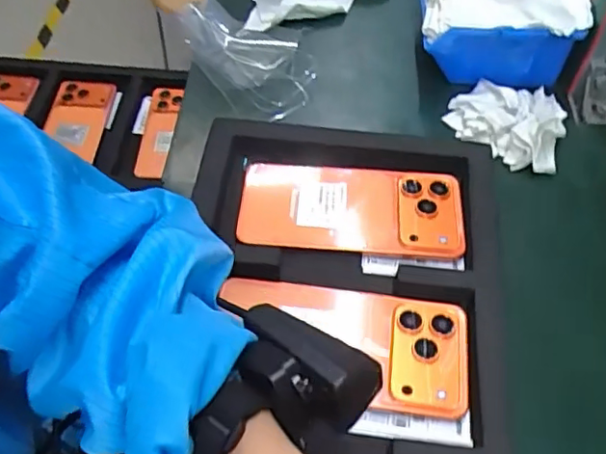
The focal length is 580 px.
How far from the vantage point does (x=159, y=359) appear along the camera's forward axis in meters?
0.236

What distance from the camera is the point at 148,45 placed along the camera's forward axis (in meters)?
1.884

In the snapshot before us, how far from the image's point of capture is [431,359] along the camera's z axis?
0.364 metres

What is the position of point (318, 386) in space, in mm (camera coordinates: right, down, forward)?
(7, 68, 251)

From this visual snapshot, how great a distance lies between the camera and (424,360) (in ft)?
1.193

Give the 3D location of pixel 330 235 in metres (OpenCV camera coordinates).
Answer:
(0.020, 0.006, 0.419)

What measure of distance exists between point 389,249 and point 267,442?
0.671ft

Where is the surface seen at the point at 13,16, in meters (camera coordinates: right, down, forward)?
(-0.722, -0.523, 1.452)

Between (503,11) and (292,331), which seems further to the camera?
(503,11)

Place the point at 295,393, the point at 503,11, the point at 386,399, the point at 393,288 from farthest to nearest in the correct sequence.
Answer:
the point at 503,11, the point at 393,288, the point at 386,399, the point at 295,393

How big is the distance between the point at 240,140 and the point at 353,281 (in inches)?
5.62

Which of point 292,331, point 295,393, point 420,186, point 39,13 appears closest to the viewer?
point 295,393

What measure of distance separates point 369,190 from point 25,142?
24.0 cm

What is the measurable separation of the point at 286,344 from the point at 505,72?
37.2 centimetres

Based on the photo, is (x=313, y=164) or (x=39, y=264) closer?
(x=39, y=264)

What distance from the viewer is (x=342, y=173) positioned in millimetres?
444

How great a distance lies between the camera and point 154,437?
0.214 metres

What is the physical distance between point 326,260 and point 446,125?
0.605ft

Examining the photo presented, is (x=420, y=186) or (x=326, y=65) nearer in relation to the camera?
(x=420, y=186)

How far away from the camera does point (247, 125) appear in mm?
458

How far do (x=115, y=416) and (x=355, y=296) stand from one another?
0.587 feet

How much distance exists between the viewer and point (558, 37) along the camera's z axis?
0.483m

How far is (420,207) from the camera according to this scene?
1.420 feet
